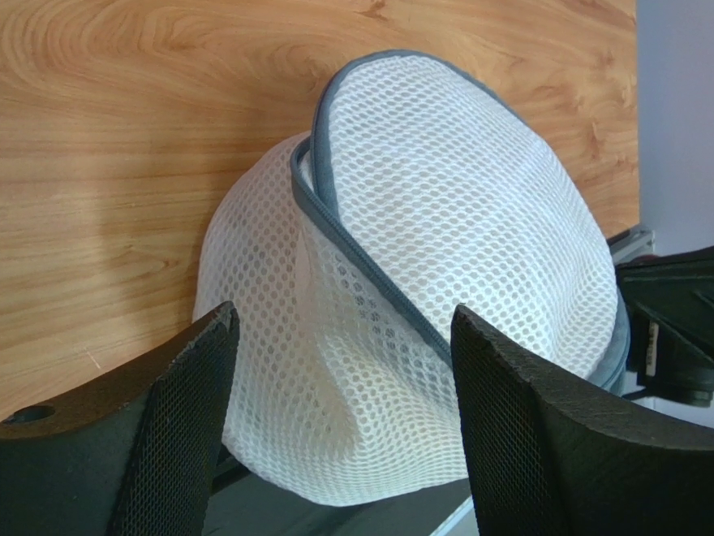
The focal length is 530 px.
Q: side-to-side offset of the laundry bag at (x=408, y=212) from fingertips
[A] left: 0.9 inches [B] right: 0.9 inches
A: B
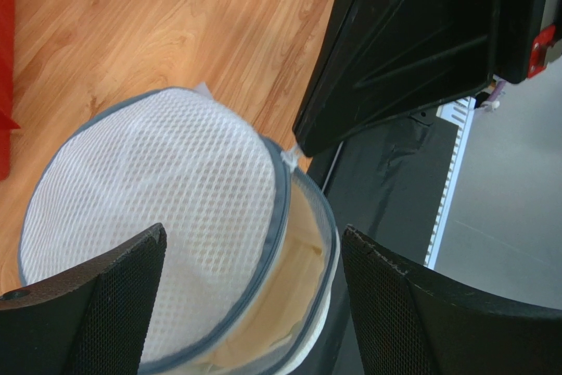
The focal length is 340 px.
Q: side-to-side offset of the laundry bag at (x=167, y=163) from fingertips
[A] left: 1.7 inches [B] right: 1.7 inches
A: A
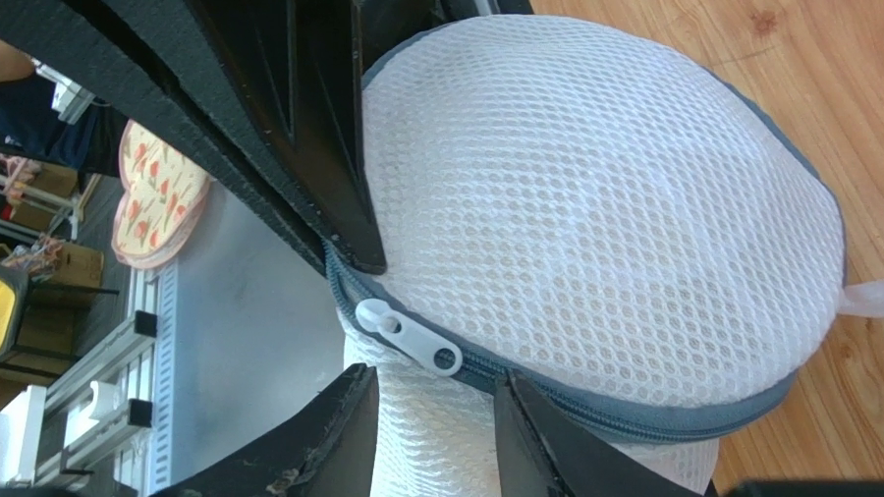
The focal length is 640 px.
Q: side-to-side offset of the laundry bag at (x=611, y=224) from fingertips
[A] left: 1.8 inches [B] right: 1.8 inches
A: B
